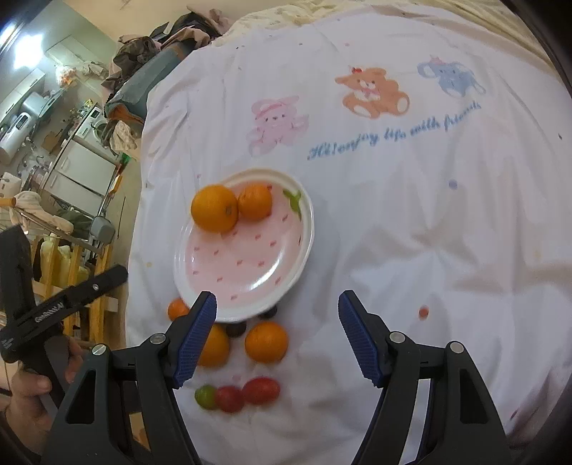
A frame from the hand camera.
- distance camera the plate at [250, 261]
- 260 mm
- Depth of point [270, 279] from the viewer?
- 235 mm
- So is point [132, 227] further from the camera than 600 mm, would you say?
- yes
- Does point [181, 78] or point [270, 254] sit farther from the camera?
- point [181, 78]
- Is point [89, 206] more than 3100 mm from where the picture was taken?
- no
